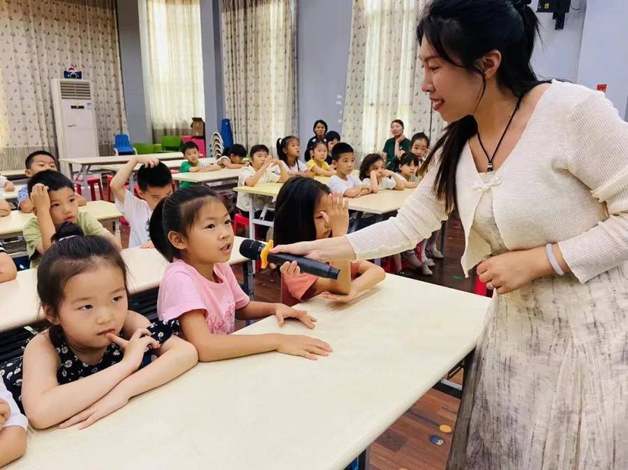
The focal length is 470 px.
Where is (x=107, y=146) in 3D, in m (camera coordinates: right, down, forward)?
(-3.78, -1.62, 8.65)

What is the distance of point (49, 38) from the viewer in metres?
7.72

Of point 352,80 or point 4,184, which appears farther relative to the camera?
point 352,80

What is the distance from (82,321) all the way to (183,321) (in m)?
0.22

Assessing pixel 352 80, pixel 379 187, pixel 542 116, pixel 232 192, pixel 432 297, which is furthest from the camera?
pixel 352 80

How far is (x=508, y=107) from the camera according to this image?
0.92 meters

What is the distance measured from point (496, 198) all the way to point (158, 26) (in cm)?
925

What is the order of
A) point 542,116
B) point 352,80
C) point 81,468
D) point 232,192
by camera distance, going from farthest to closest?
point 352,80, point 232,192, point 542,116, point 81,468

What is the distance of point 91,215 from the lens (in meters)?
2.58

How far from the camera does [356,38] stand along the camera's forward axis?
21.2 ft

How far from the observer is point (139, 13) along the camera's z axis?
335 inches

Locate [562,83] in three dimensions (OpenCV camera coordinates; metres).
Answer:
(0.46, -0.28, 0.88)

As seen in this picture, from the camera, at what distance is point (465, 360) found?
1.15 metres

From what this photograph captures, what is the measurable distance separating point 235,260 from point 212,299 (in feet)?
2.26

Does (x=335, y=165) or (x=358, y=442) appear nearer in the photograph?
(x=358, y=442)

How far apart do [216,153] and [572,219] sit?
24.2ft

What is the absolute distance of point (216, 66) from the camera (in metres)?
8.34

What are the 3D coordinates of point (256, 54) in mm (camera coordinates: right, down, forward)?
(-939, -2941, 7684)

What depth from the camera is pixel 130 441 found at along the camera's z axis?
30.4 inches

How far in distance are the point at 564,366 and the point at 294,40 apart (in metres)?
7.14

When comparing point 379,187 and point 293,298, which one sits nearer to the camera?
point 293,298

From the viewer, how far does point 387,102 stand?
250 inches

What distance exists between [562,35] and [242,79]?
486 centimetres
